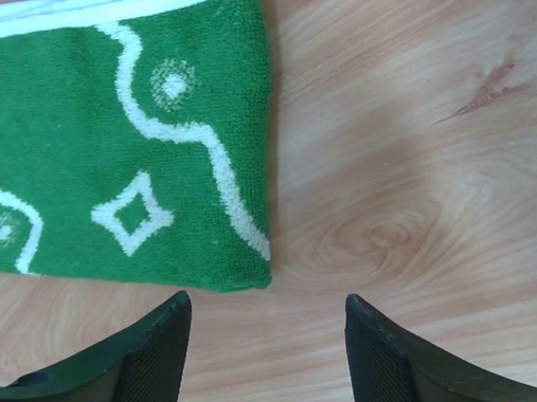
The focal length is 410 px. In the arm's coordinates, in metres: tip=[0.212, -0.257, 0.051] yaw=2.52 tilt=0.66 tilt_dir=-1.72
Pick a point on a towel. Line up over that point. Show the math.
Towel: at (96, 123)
Spot straight below the gripper: (298, 273)
Error right in the image ≈ -0.089 m
Error up in the image ≈ 0.066 m
Image right, in the arm's axes = (cos(yaw), sin(yaw)) = (cos(2.52), sin(2.52)) = (-0.813, 0.582)
Image up, in the arm's axes = (-sin(yaw), cos(yaw)) = (-0.582, -0.813)
Move = error right * image right + error up * image up = -0.089 * (-0.813, 0.582) + 0.066 * (-0.582, -0.813) = (0.034, -0.105) m
Goal = tip + move = (0.212, -0.257) + (0.034, -0.105) = (0.246, -0.362) m
Length of the move = sqrt(0.034^2 + (-0.105)^2) = 0.110 m
Already lined up (within 0.02 m)? 0.110 >= 0.02, so no
